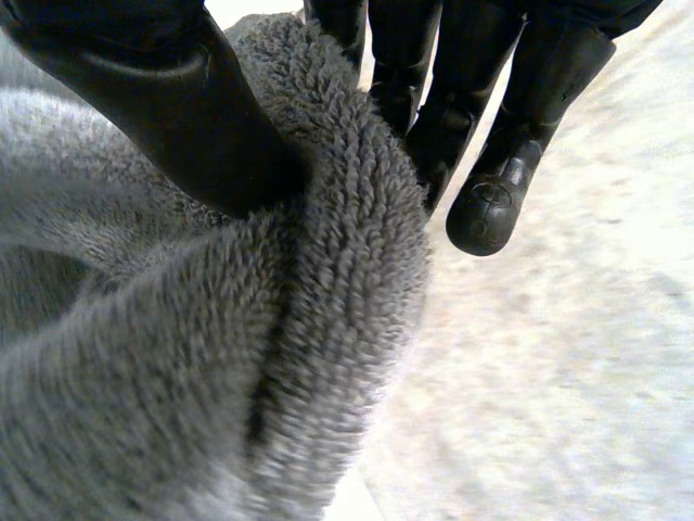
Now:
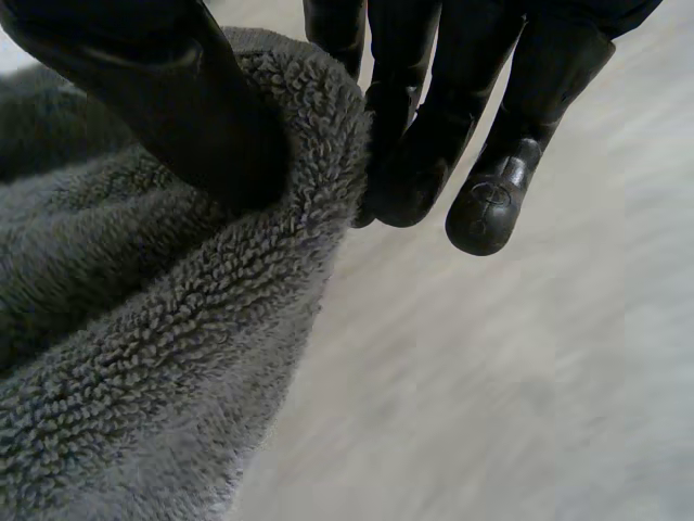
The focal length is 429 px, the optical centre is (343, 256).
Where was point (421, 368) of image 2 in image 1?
[544, 273]
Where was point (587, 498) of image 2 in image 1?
out of view
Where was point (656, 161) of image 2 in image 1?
out of view
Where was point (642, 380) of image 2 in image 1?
out of view
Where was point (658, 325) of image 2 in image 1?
out of view
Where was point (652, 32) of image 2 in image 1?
out of view
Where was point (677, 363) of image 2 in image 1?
out of view
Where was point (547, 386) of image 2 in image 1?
[670, 286]
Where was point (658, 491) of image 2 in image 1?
out of view
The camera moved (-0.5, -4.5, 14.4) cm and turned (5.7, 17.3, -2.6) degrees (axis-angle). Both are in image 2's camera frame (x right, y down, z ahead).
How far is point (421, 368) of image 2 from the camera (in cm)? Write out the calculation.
Same point in image 1: (544, 273)
Lens distortion: small
Without the rotation = (544, 273) rotated by (-5.7, -17.3, 2.6) degrees = (401, 319)
Shift in y = 319 − 368 = -49 px
Pixels from centre = 319 − 256 = 63 px
Depth = (focal length × move down − pixels from centre × move ahead) / shift = (429 × (-4.5) − 63 × 14.4) / (-49) = (-1930.5 − 907.2) / (-49) = -2837.7 / (-49) = 57.9 cm
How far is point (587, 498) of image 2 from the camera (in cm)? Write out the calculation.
Same point in image 1: out of view, so can't triangulate
Depth ≈ 51.0 cm
